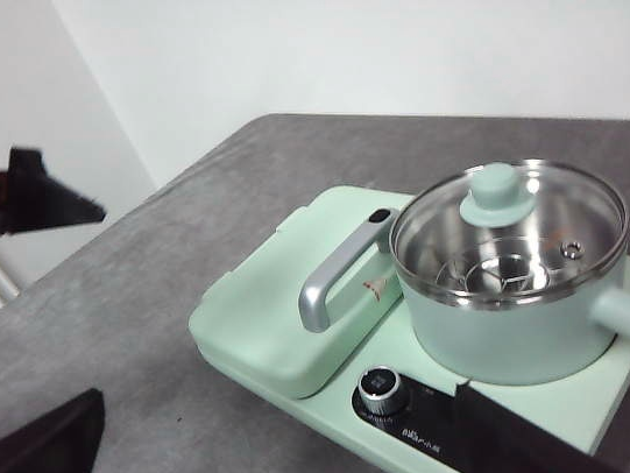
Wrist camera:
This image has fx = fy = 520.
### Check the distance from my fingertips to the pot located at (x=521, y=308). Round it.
~10 in

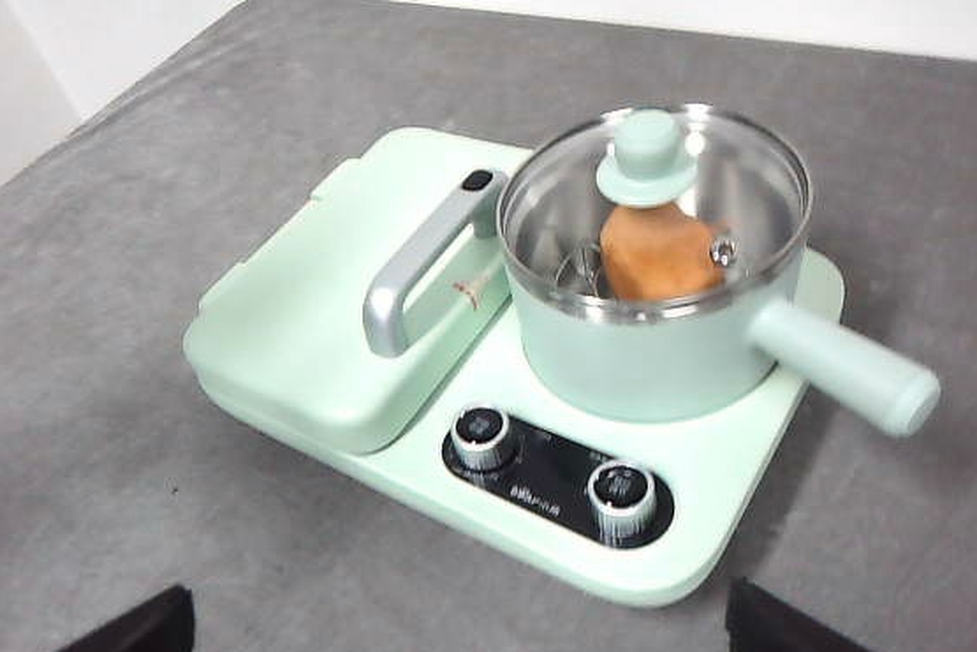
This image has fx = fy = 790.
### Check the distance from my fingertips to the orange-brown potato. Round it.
~13 in

